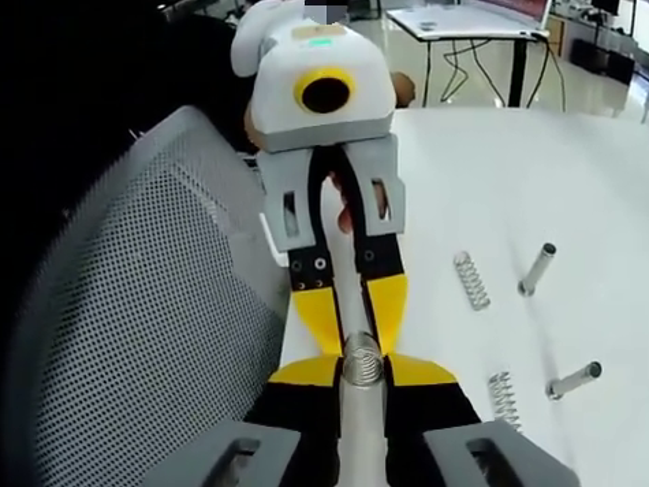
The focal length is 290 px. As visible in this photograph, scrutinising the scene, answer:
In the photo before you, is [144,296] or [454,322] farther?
[454,322]

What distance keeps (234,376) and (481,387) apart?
19.2 cm

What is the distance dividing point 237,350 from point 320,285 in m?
0.13

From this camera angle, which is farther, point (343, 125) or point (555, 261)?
point (555, 261)

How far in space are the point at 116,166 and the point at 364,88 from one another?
0.569 ft

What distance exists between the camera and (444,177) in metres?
0.32

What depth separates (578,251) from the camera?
0.682 feet

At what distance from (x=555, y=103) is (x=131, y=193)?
2.64 metres

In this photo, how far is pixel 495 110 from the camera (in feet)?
1.34

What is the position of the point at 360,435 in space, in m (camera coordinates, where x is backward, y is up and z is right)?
(-0.168, -0.134, 0.021)

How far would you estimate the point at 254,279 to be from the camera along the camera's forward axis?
10.28 inches

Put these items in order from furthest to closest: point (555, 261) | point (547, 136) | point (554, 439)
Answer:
point (547, 136)
point (555, 261)
point (554, 439)

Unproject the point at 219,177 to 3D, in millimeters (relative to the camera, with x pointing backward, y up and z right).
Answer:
(-242, 58, -95)

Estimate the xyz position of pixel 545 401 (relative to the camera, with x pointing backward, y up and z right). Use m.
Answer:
(-0.141, -0.119, 0.156)

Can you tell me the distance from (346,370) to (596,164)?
0.45 metres

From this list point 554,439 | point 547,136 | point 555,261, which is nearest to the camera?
point 554,439

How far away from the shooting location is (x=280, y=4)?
0.360 feet

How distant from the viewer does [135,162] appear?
0.18 m

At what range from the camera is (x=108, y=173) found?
0.513ft

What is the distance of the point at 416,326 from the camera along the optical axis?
21.3 centimetres

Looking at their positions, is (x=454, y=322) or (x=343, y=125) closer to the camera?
(x=343, y=125)

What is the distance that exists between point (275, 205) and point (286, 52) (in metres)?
0.08

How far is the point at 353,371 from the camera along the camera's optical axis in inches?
4.36
